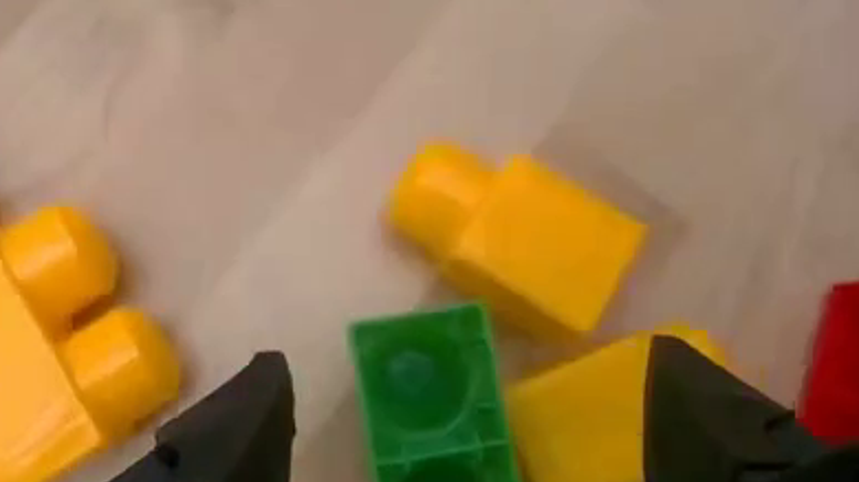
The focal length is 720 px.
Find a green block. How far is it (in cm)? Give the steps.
Position in the image: (437, 450)
Edges: (372, 469), (511, 444)
Size in the image = √((511 - 372)² + (469 - 444)²) = 141 px
Actual size ≈ 3.1 cm
Depth = focal length · actual size / size in the image = 720 · 3.1 / 141 = 15.8 cm
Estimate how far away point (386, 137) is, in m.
0.204
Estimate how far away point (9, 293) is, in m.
0.164
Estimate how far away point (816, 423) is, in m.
0.184
